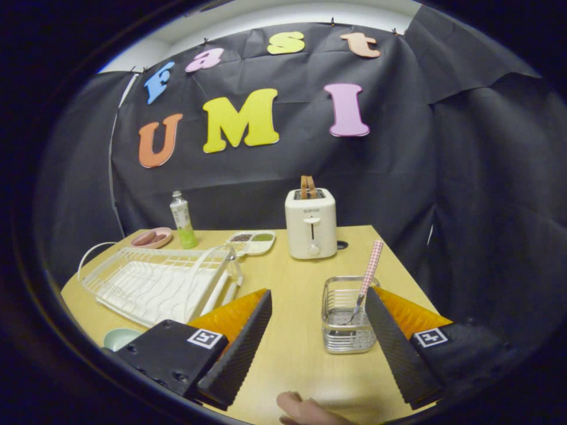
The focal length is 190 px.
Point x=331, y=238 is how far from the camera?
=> 43.7 cm
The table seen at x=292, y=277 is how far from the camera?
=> 39.2 cm
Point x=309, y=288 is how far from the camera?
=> 34.5 cm
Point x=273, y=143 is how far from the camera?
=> 70.7 cm
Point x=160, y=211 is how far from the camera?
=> 84.6 cm
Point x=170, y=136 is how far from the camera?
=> 73.8 cm
